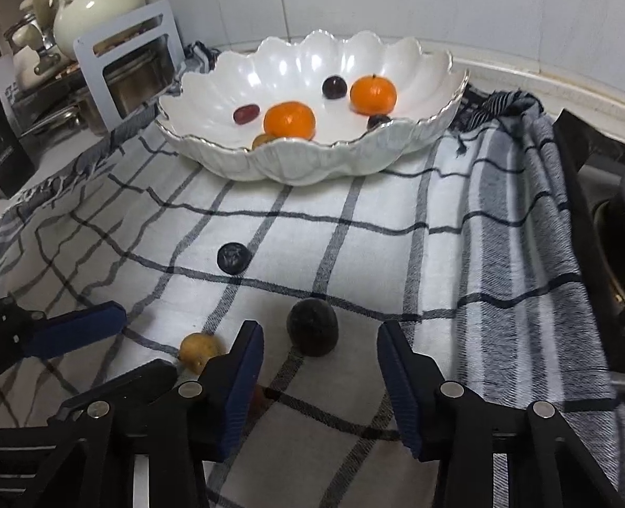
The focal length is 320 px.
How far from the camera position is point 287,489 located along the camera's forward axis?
0.390 feet

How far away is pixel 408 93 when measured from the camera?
300 mm

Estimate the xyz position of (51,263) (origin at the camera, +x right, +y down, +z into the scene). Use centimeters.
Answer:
(-25.4, 1.3, 23.8)

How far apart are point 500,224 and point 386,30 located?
0.301 metres

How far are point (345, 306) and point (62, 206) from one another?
31.7 cm

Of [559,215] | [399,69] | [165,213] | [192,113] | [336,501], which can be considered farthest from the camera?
[399,69]

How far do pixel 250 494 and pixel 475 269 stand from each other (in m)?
0.163

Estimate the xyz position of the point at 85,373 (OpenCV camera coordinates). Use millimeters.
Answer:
(-150, 80, 164)

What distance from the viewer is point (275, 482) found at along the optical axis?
0.122 m

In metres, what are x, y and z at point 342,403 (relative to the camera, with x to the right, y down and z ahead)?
(0.014, 0.072, 0.144)

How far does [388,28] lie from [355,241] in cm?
30.6

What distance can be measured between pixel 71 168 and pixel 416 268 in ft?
1.405

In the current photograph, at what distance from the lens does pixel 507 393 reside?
0.401ft

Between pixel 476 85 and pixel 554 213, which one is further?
pixel 476 85

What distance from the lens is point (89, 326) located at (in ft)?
0.424

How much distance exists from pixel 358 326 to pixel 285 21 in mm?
413

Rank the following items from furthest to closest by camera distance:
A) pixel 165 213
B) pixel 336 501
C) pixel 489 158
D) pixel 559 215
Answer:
pixel 165 213, pixel 489 158, pixel 559 215, pixel 336 501

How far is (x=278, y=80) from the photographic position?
348 mm

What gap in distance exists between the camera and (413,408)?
0.076 metres

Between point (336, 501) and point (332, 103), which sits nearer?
point (336, 501)

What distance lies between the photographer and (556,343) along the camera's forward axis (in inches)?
4.53

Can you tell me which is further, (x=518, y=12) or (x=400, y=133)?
(x=518, y=12)

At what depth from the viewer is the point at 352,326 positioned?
0.170 meters
